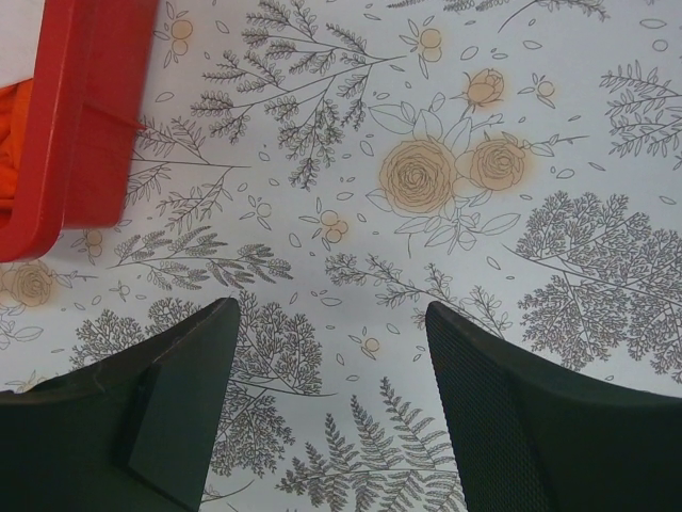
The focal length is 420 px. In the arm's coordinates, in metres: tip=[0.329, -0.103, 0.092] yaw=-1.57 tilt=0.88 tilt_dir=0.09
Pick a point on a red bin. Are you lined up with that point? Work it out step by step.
Red bin: at (62, 200)
Spot straight below the gripper: (346, 293)
Offset right in the picture ~ -0.113 m
Offset up in the picture ~ 0.043 m
Picture right, in the arm's axes = (cos(yaw), sin(yaw)) = (cos(-1.57), sin(-1.57)) = (0.001, -1.000)
Picture up, in the arm's axes = (-sin(yaw), cos(yaw)) = (1.000, 0.001)
Move = offset right * picture right + offset up * picture up = -0.113 * (0.001, -1.000) + 0.043 * (1.000, 0.001) = (0.043, 0.113) m
New position = tip + move = (0.329, -0.103) + (0.043, 0.113) = (0.372, 0.010) m
Distance to move = sqrt(0.043**2 + 0.113**2) = 0.121 m
Lined up (within 0.02 m)? 0.121 >= 0.02, so no
